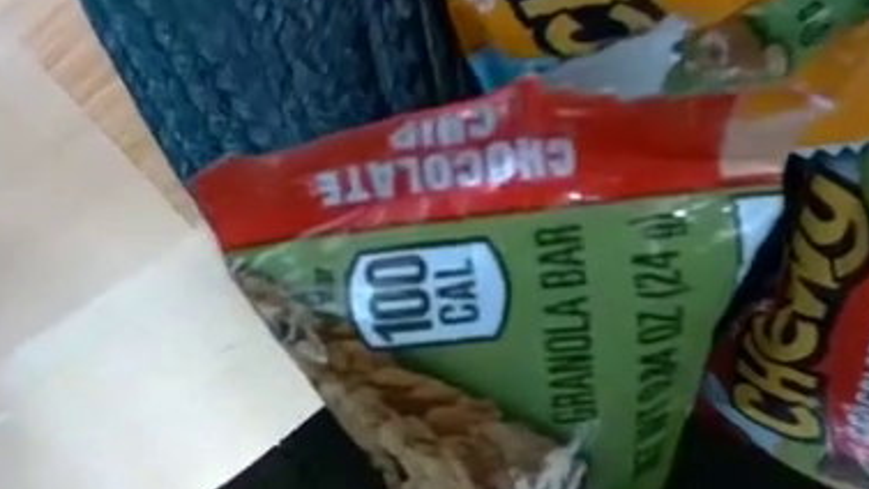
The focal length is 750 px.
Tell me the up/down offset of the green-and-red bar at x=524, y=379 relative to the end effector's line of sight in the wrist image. up by 0.022 metres
